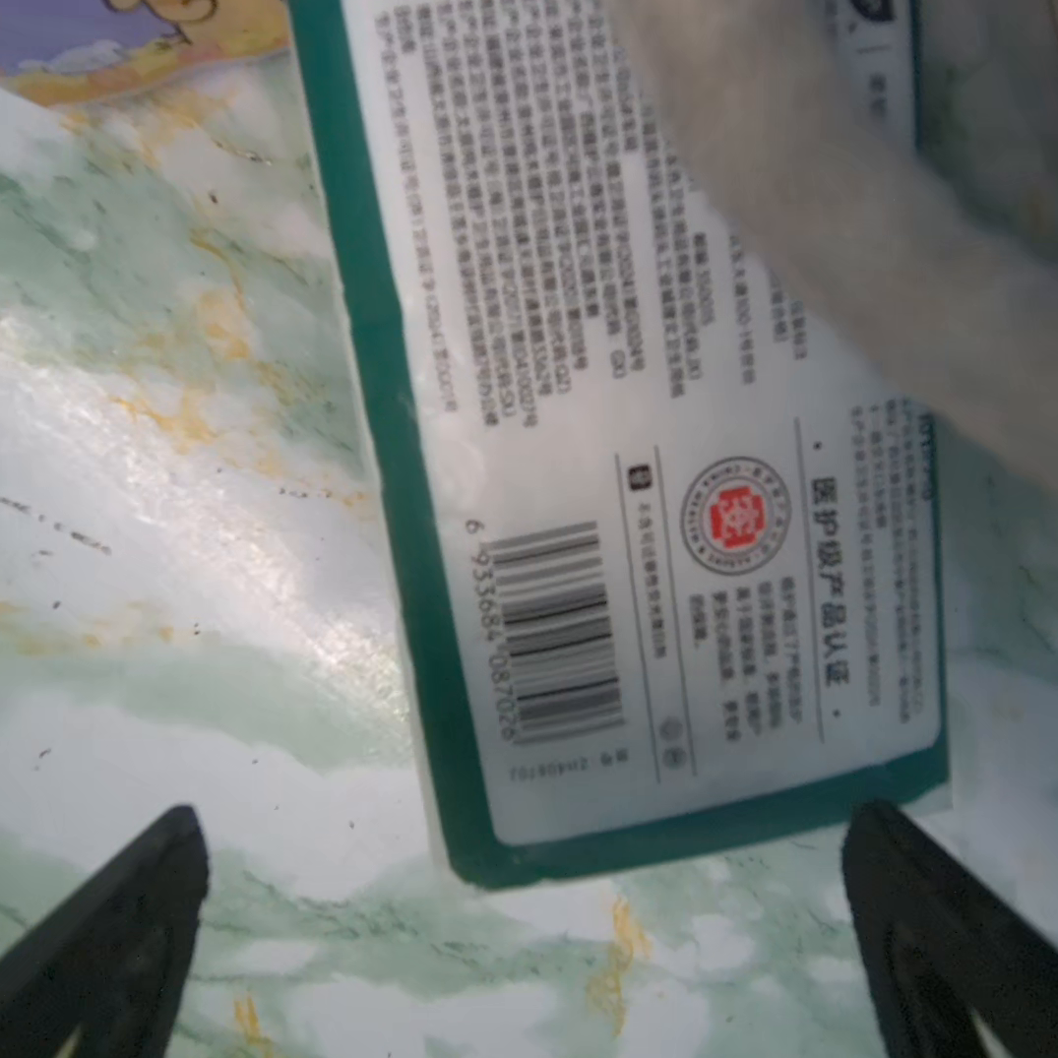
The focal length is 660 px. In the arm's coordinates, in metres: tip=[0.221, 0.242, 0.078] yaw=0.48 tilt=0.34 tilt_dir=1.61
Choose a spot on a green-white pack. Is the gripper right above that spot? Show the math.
Green-white pack: pixel (633, 400)
Where the gripper would land: (506, 805)
Gap right in the picture ≈ 0.017 m
Gap up in the picture ≈ 0.059 m
Picture right, in the arm's axes = (cos(yaw), sin(yaw)) = (cos(0.48), sin(0.48)) = (0.887, 0.462)
Picture up, in the arm's axes = (-sin(yaw), cos(yaw)) = (-0.462, 0.887)
Move = gap right × picture right + gap up × picture up = 0.017 × (0.887, 0.462) + 0.059 × (-0.462, 0.887) = (-0.012, 0.060) m
Goal = tip + move = (0.221, 0.242) + (-0.012, 0.060) = (0.209, 0.302) m
Distance to move = √((-0.012)² + 0.060²) = 0.061 m
Lined up (within 0.02 m)? 0.061 ≥ 0.02, so no
